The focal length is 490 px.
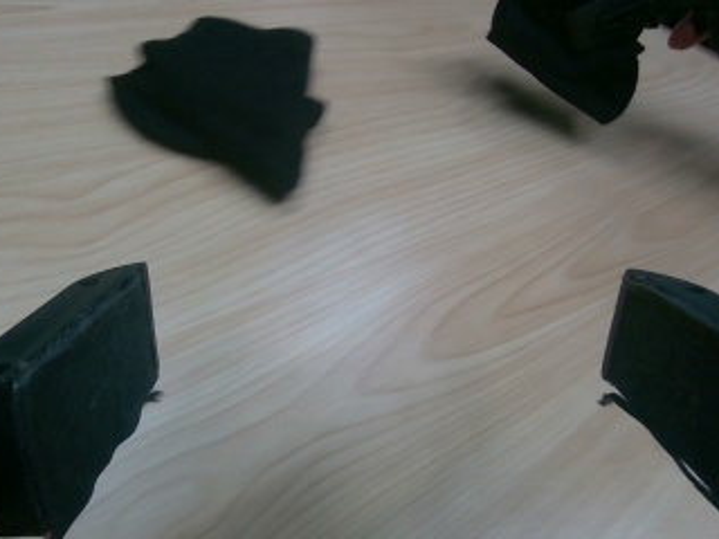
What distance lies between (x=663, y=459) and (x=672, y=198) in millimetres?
179

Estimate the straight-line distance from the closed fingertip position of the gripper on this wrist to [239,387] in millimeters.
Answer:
59

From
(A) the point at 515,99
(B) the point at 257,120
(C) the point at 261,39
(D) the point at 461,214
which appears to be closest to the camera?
(B) the point at 257,120

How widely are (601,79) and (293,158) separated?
0.624 ft

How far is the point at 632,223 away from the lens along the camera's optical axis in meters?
0.260

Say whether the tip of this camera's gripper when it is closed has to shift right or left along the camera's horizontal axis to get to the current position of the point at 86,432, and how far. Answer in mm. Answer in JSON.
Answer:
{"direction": "left", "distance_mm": 44}

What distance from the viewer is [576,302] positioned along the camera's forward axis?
0.209 meters

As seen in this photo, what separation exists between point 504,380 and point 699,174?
0.794 ft

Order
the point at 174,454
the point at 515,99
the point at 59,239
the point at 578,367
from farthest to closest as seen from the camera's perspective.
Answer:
the point at 515,99
the point at 578,367
the point at 59,239
the point at 174,454

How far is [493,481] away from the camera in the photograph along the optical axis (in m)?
0.146

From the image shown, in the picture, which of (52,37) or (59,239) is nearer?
(59,239)

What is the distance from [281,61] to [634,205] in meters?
0.205

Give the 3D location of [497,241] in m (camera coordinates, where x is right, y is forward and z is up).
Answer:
(0.062, 0.222, 0.013)

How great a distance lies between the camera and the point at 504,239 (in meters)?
0.225

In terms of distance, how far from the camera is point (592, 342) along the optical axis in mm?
195

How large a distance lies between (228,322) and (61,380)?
0.096m

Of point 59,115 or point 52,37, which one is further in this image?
point 52,37

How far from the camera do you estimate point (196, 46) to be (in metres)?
0.219

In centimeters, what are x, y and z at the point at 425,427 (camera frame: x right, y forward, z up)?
(2.0, 15.3, -4.9)

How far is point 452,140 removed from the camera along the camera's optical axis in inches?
10.63

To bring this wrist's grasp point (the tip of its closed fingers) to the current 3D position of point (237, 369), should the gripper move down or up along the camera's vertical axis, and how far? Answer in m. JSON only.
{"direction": "down", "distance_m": 0.024}

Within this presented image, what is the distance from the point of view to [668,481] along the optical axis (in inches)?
6.38

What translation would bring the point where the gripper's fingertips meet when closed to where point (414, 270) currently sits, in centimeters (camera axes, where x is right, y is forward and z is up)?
(1.7, 8.3, 0.6)

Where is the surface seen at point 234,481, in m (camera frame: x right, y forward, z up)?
(-0.033, 0.128, -0.057)

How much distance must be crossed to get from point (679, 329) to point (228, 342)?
120mm

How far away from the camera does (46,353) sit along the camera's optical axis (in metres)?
0.060

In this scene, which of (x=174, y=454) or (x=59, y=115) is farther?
(x=59, y=115)
